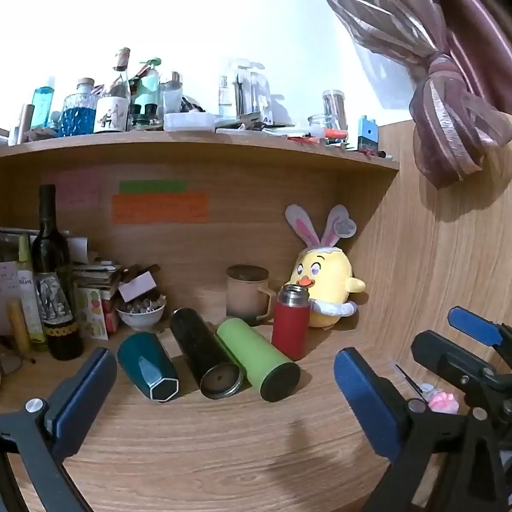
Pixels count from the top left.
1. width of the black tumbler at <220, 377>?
Approx. 0.061 metres.
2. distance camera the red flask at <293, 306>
Approx. 0.402 metres.
